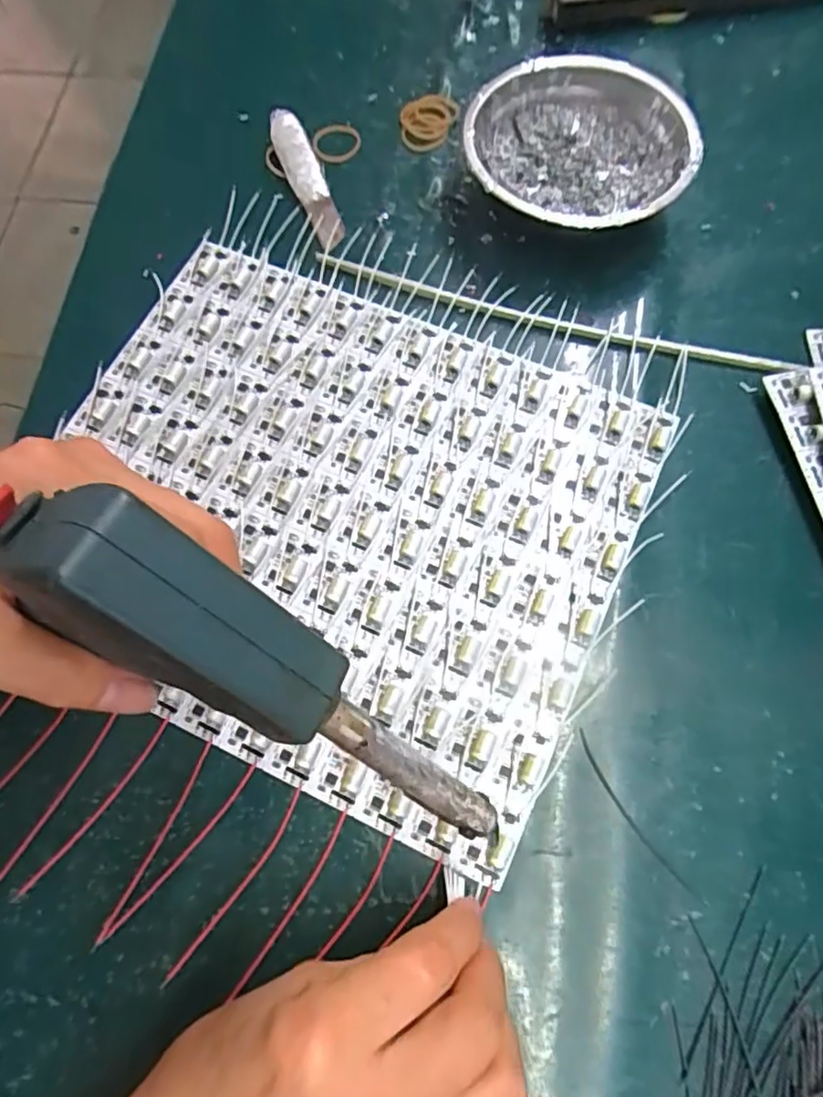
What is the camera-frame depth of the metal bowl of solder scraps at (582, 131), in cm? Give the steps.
Edge pixels: (462, 141), (703, 143)
Physical span parallel to the image plane ≈ 13.9 cm
Span in the image = sqrt((703 - 462)^2 + (143 - 141)^2) = 241 px
Focal length ≈ 620 px
Depth = focal length * physical span / span in the image = 620 * 13.9 / 241 = 35.8 cm
